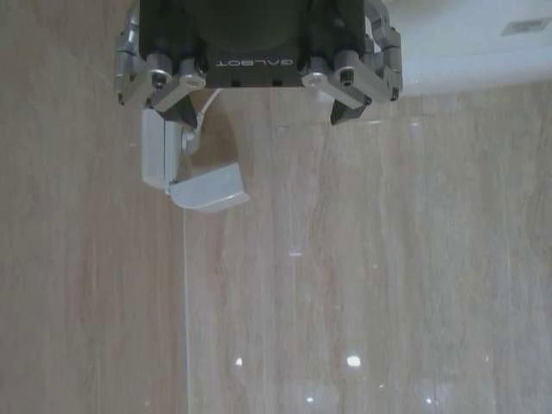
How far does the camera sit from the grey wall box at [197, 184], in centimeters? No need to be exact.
roughly 43 centimeters
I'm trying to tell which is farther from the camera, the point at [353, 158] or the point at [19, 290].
the point at [353, 158]
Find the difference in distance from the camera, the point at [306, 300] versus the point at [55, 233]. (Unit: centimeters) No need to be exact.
roughly 22 centimeters
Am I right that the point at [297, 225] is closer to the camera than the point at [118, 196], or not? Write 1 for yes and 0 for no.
0
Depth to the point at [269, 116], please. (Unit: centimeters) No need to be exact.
roughly 47 centimeters
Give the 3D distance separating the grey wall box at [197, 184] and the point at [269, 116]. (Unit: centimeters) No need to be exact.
roughly 15 centimeters
